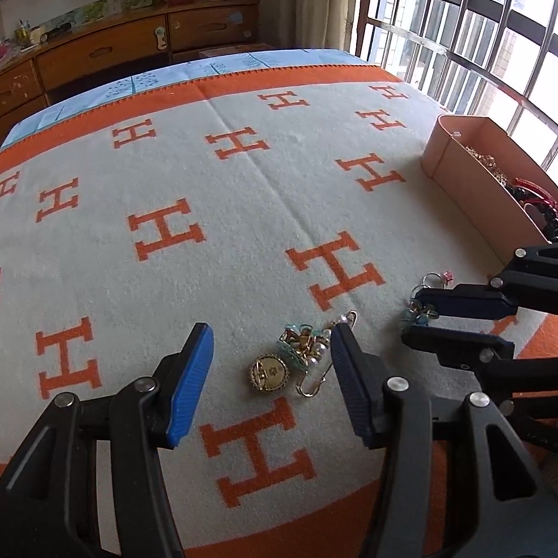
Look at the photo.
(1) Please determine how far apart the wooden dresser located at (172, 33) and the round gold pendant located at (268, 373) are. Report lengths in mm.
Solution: Around 1097 mm, point to point.
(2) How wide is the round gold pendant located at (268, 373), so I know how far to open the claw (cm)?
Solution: I'd put it at 1.9 cm.
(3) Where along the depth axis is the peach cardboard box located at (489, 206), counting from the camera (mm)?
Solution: Roughly 180 mm.
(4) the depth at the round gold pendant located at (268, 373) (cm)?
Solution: Maybe 13.1 cm.
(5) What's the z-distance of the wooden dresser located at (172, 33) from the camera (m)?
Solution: Depth: 0.760 m.
